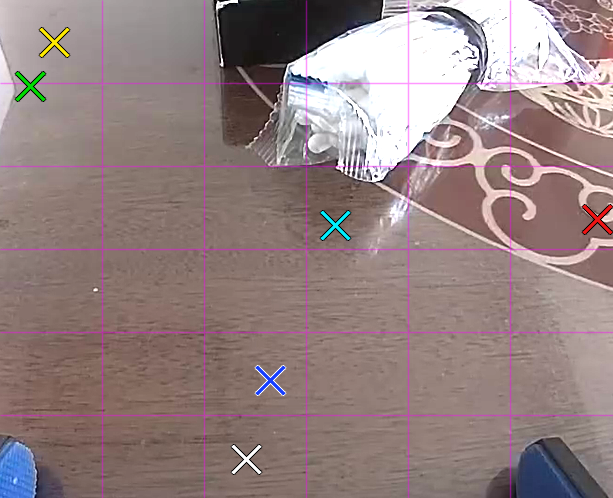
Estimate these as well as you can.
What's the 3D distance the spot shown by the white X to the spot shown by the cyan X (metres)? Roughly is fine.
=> 0.07 m
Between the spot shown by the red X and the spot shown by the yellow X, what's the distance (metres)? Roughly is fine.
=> 0.23 m
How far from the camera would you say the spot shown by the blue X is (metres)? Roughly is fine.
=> 0.13 m
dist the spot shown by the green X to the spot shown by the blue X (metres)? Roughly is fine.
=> 0.16 m
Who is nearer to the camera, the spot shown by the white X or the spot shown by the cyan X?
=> the spot shown by the white X
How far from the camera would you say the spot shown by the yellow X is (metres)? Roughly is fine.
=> 0.22 m
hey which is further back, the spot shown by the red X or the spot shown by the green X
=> the spot shown by the green X
